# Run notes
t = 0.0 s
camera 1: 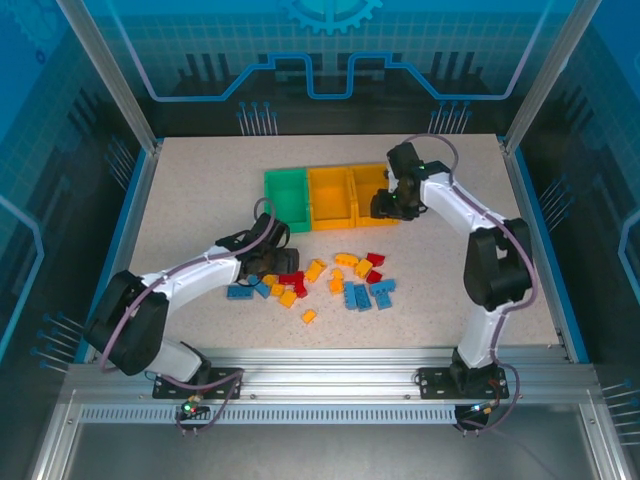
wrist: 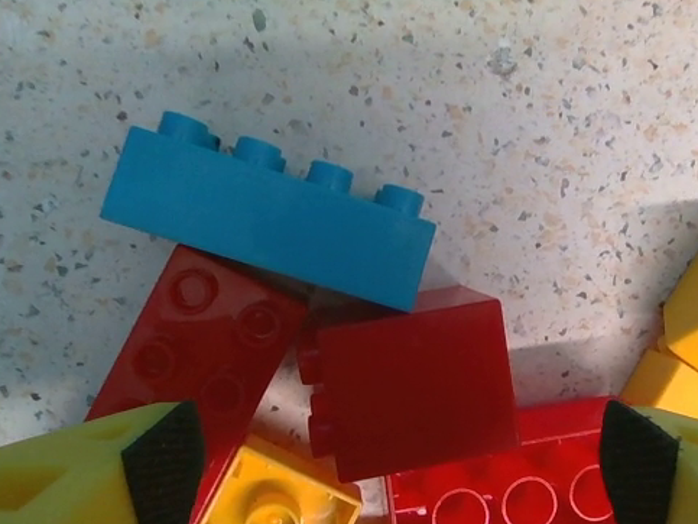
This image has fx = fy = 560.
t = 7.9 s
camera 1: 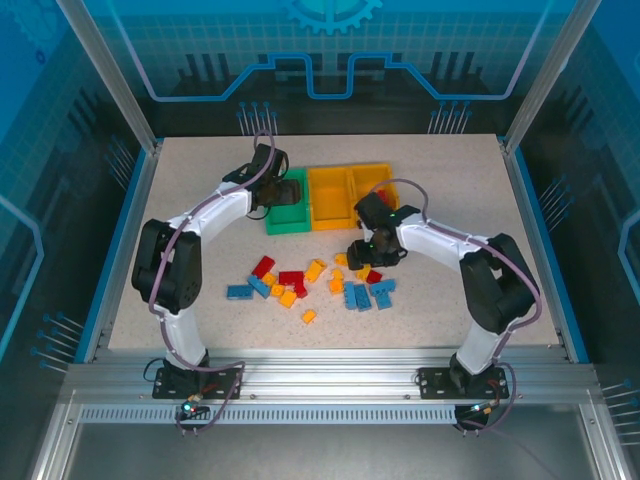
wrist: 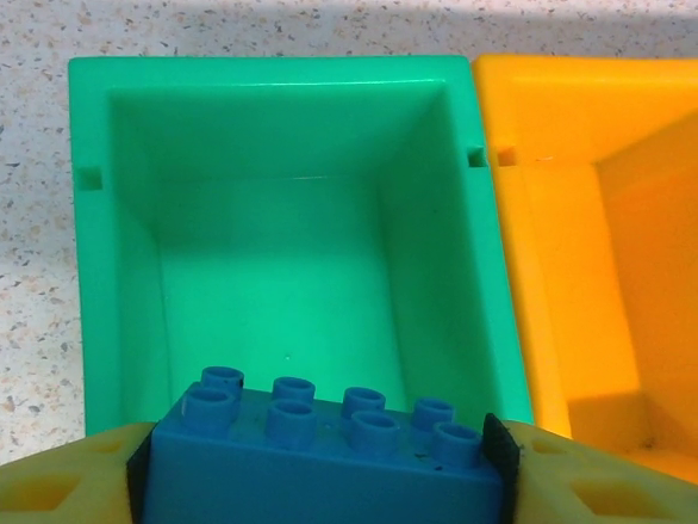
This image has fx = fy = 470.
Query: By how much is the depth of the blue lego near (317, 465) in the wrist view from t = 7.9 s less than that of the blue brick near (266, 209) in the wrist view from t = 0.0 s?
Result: 3.7 centimetres
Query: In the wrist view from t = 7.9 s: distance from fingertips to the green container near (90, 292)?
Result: 7.1 centimetres
